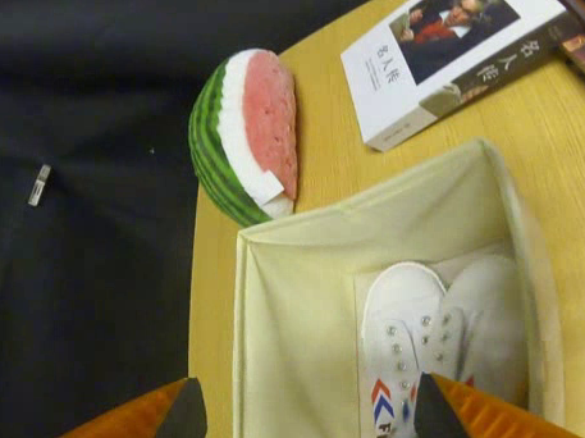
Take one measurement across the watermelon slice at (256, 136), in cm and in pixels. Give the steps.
Actual size ≈ 14.4 cm
Edges: (188, 138), (296, 136)
Apparent size = √((296 − 188)² + (138 − 136)²) = 108 px
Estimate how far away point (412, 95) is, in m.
0.42
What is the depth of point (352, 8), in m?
0.69
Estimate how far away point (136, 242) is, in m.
1.04
